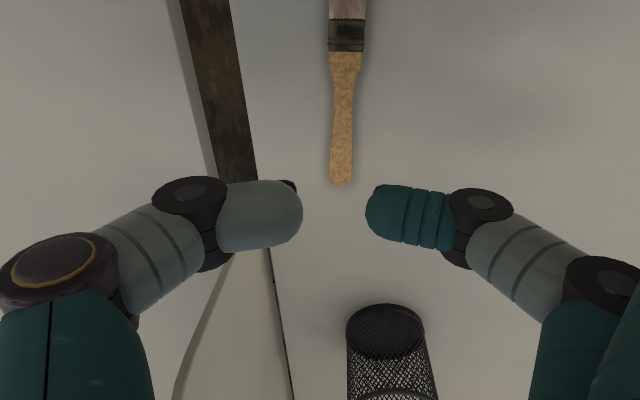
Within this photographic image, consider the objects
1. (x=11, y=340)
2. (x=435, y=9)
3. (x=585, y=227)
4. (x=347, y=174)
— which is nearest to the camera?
(x=11, y=340)

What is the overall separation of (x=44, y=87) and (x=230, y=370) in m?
0.244

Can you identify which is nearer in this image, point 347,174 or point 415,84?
point 415,84

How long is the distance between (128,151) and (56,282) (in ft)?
0.717

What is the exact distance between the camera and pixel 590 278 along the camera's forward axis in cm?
12.2

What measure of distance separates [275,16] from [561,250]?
214 mm

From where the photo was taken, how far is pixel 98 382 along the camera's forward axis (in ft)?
0.300

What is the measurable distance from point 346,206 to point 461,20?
160 millimetres

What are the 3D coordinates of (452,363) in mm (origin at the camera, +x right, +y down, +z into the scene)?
(147, 182, 434)

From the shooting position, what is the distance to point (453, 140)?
0.294 metres

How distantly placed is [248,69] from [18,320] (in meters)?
0.211

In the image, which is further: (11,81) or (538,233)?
(11,81)

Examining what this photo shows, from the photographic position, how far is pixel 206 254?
0.164m

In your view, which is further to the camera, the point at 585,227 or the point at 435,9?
the point at 585,227

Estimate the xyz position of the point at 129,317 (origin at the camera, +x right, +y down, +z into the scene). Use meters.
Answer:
(-0.067, 0.042, 0.138)

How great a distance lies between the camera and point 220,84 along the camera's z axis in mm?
1026

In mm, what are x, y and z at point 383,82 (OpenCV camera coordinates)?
(44, -82, 274)

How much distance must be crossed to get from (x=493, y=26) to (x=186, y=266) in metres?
0.236

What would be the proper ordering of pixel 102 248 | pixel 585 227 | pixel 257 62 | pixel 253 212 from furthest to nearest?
pixel 585 227
pixel 257 62
pixel 253 212
pixel 102 248

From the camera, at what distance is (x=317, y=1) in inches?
9.79

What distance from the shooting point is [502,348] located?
41.7 cm

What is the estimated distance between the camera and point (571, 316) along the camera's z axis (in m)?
0.113

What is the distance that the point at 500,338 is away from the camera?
0.409 metres
